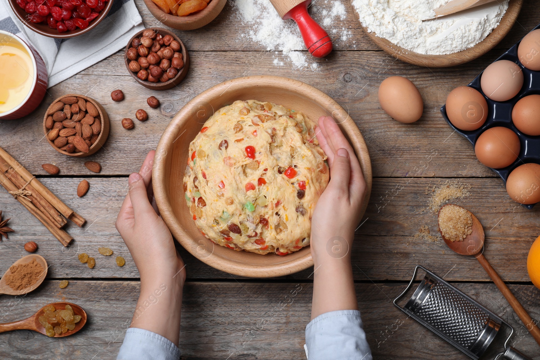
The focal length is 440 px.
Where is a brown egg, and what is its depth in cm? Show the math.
Location: (401, 99)
Edge pixels: (384, 80), (417, 119)
Span in the image = sqrt((417 - 384)^2 + (119 - 80)^2) = 51 px
Real span: about 6.3 cm
Distance from the camera = focal length * real span / span in the image = 440 * 6.3 / 51 = 54.4 cm
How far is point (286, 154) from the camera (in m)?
0.476
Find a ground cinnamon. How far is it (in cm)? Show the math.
Location: (24, 275)
Edge pixels: (6, 283), (42, 266)
Span in the image = sqrt((42 - 6)^2 + (283 - 266)^2) = 40 px
Real span: about 5.1 cm
Distance from the camera = focal length * real span / span in the image = 440 * 5.1 / 40 = 56.1 cm
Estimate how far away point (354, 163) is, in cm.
48.3
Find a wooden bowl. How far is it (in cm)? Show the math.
Location: (180, 155)
Edge pixels: (185, 247), (296, 80)
Span in the image = sqrt((296 - 185)^2 + (247 - 80)^2) = 201 px
Real span: about 22.6 cm
Distance from the camera = focal length * real span / span in the image = 440 * 22.6 / 201 = 49.5 cm
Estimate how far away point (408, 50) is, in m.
0.538
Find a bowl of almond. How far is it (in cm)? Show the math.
Location: (76, 125)
Edge pixels: (45, 114), (107, 136)
Span in the image = sqrt((107 - 45)^2 + (136 - 114)^2) = 66 px
Real span: about 8.3 cm
Distance from the camera = focal length * real span / span in the image = 440 * 8.3 / 66 = 55.3 cm
